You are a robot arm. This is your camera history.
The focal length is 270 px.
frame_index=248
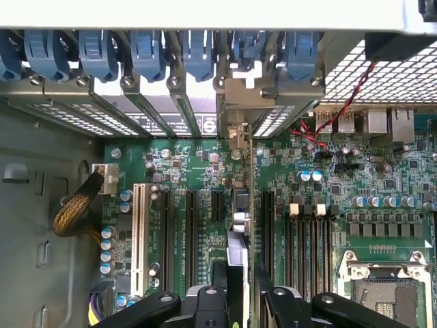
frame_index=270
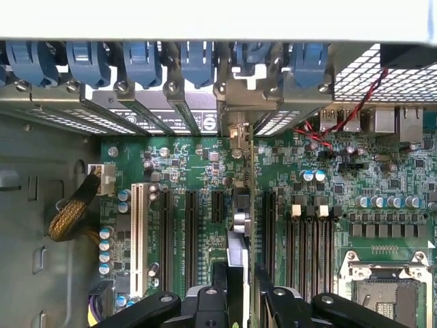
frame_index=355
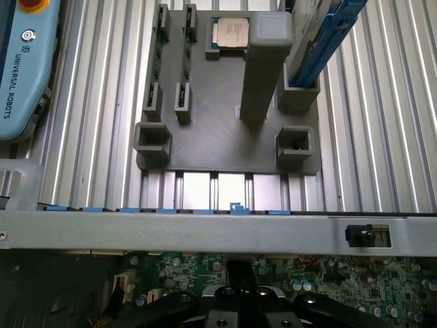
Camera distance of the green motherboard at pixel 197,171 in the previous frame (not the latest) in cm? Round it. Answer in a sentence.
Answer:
From the lens, the green motherboard at pixel 197,171 in the previous frame (not the latest) is about 22 cm away.
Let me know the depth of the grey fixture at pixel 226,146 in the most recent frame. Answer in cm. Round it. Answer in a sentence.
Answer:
The grey fixture at pixel 226,146 in the most recent frame is at a depth of 31 cm.
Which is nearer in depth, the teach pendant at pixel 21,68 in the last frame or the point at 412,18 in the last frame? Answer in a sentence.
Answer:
From the camera's viewpoint, the closer of the teach pendant at pixel 21,68 in the last frame and the point at 412,18 in the last frame is the teach pendant at pixel 21,68 in the last frame.
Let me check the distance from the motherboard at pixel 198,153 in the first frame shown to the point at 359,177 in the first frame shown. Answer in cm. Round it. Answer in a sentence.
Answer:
The real-world distance between the motherboard at pixel 198,153 in the first frame shown and the point at 359,177 in the first frame shown is approximately 14 cm.
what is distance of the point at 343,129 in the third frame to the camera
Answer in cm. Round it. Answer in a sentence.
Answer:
Looking through the camera, the point at 343,129 in the third frame is about 32 cm away.
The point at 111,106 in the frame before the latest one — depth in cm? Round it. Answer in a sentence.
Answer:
Relative to the camera, the point at 111,106 in the frame before the latest one sits at a depth of 13 cm.
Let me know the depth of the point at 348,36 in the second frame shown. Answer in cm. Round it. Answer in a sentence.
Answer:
The point at 348,36 in the second frame shown sits 7 cm from the camera.
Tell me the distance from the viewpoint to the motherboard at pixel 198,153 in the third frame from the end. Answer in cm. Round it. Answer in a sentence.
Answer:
In camera coordinates, the motherboard at pixel 198,153 in the third frame from the end has a depth of 23 cm.
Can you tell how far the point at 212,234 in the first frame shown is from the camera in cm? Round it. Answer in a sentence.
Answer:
The point at 212,234 in the first frame shown is at a depth of 22 cm.
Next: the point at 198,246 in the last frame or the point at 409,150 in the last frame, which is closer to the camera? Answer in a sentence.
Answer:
Between the point at 198,246 in the last frame and the point at 409,150 in the last frame, the one that comes first in depth is the point at 198,246 in the last frame.
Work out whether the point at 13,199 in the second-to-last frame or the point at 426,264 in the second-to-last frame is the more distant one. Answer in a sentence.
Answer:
When the point at 13,199 in the second-to-last frame and the point at 426,264 in the second-to-last frame are compared by camera distance, the farther is the point at 426,264 in the second-to-last frame.
